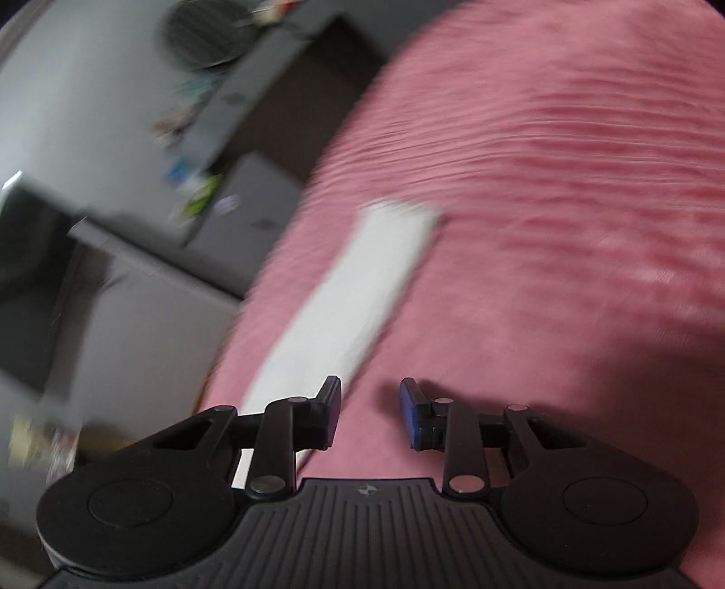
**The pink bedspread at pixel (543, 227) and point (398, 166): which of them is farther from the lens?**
point (398, 166)

